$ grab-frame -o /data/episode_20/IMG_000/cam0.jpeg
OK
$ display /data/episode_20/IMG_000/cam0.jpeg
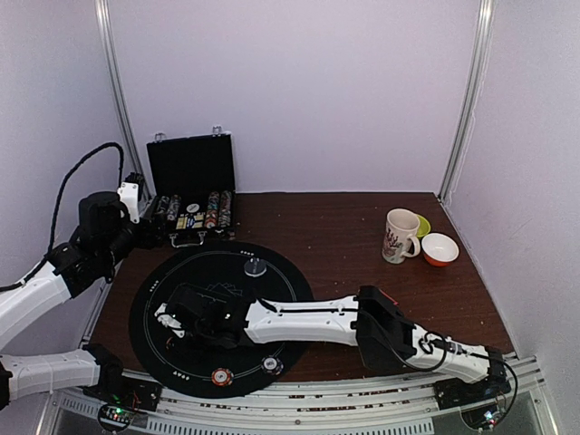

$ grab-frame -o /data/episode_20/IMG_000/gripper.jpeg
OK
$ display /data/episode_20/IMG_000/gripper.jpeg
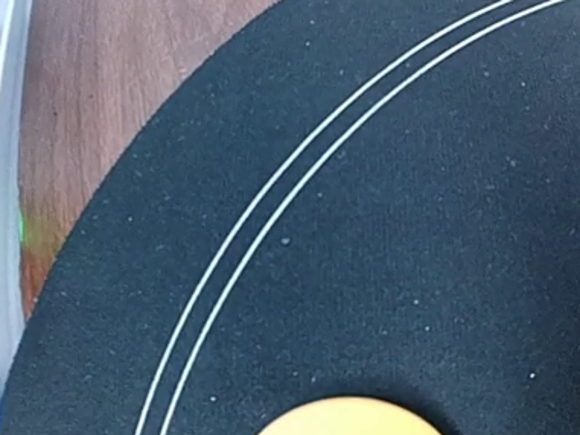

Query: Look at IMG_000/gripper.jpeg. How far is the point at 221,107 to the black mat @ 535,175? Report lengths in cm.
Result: 8.4
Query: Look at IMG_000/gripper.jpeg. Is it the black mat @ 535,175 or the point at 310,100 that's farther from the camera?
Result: point at 310,100
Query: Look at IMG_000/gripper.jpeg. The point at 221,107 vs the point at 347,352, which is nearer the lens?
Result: point at 347,352
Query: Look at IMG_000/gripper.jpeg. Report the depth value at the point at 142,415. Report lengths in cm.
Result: 11.2
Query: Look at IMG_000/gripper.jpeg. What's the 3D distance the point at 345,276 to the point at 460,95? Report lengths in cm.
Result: 5.6
